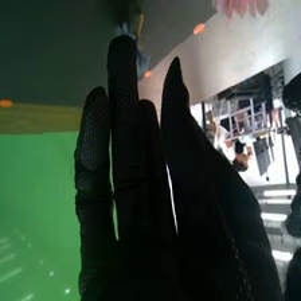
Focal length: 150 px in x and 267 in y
Point column 223, row 19 has a depth from the camera of 7 in.
Between point column 139, row 25 and point column 170, row 53, the one that lies farther from the camera is point column 170, row 53.
Measured from the camera, point column 142, row 25 is 6 in away.
